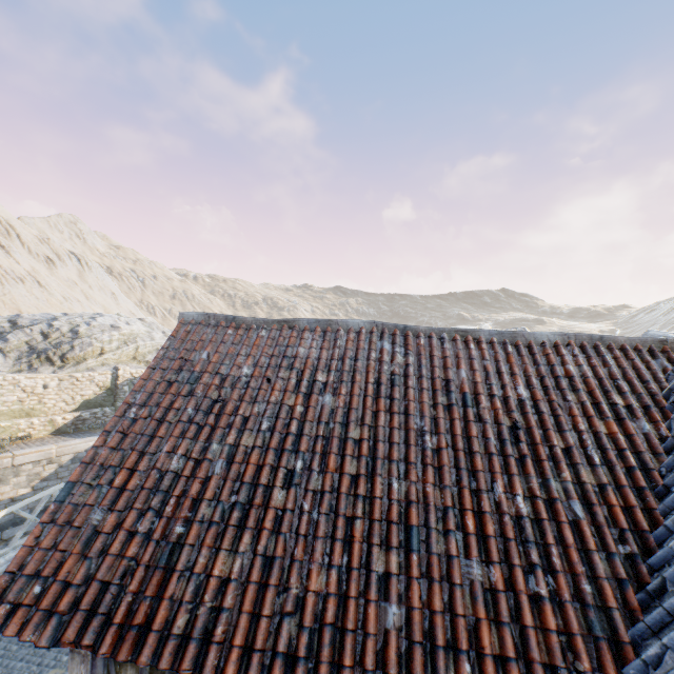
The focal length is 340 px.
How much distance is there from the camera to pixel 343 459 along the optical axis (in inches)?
156

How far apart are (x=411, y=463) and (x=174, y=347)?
13.3 ft

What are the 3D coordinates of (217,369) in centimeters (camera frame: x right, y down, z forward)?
(-183, 49, 516)

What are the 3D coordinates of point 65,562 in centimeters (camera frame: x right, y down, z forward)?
(-268, 223, 333)

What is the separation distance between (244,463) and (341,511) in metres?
1.29

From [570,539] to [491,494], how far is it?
0.75 m

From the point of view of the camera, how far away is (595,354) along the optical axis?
500cm

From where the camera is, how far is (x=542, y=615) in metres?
2.89

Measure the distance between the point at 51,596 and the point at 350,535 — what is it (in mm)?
2841

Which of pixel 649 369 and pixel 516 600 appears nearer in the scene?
pixel 516 600

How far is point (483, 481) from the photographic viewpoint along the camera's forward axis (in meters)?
3.71

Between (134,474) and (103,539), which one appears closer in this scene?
(103,539)

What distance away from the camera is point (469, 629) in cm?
288

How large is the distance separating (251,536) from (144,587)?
3.39 feet

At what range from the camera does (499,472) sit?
12.4ft

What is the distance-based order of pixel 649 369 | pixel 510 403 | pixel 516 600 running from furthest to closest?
pixel 649 369
pixel 510 403
pixel 516 600

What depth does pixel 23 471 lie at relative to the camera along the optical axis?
1433cm

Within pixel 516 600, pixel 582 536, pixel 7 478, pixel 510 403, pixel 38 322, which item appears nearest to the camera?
pixel 516 600

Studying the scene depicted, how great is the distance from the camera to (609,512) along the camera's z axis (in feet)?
11.4

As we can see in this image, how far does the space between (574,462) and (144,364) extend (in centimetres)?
2880

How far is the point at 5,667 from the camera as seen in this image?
558 centimetres

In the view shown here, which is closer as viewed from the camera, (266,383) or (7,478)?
(266,383)

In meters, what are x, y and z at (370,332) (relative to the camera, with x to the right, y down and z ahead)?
(0.54, -0.08, 5.52)
